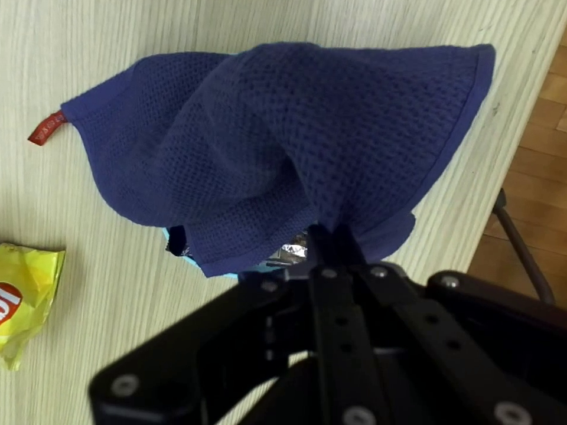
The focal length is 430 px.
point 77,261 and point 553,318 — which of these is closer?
point 553,318

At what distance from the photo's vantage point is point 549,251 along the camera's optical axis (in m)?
1.27

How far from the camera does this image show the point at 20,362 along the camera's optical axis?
0.44 metres

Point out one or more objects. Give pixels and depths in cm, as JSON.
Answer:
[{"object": "red tag", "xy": [48, 127], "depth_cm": 34.1}]

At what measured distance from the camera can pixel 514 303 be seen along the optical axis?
11.5 centimetres

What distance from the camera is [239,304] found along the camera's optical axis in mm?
111

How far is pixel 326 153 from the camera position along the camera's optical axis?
16.1 cm

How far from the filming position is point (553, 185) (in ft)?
3.99

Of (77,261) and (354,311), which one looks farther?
(77,261)

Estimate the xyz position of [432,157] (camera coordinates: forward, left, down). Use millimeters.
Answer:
(169, -56, -21)

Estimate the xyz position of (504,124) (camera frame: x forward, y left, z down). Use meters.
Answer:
(0.369, -0.179, -0.072)

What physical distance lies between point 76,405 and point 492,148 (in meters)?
0.37

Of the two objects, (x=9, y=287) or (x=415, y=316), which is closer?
(x=415, y=316)

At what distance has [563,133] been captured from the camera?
1.17 m

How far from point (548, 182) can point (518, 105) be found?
994 millimetres

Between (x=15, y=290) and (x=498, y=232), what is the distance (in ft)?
4.06

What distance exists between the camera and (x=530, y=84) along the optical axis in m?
0.36

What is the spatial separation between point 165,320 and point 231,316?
34.5 cm
